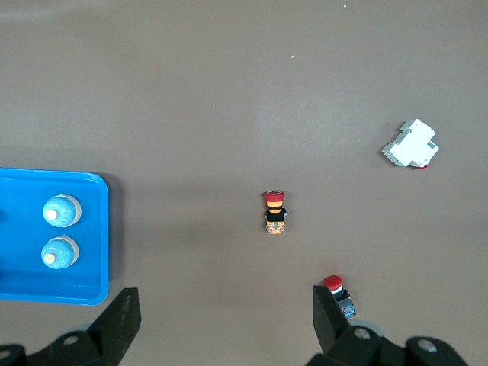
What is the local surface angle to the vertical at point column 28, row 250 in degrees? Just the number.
89
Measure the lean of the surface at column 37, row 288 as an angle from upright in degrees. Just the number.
32
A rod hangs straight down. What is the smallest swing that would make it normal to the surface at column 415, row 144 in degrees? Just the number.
0
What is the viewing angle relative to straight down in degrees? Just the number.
7
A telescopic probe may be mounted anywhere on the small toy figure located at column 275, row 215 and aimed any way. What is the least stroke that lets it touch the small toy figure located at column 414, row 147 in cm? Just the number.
19
